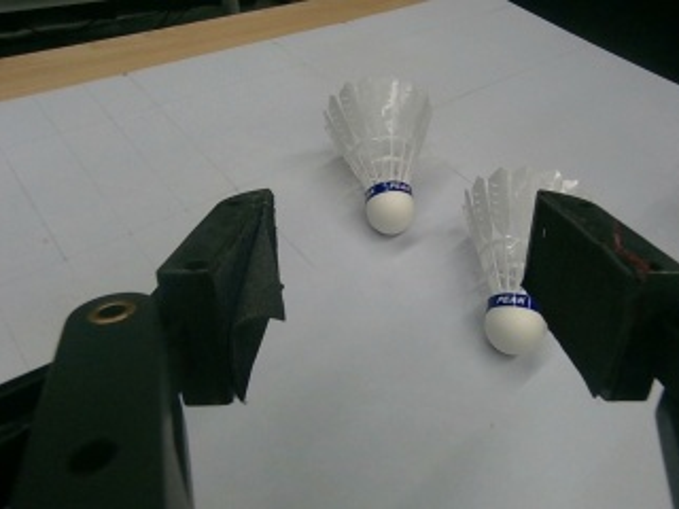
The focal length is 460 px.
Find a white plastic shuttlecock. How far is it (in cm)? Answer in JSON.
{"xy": [499, 198], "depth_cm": 21.0}
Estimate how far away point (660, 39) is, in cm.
48.5
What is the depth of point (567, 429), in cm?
18.7
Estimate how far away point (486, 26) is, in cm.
45.6
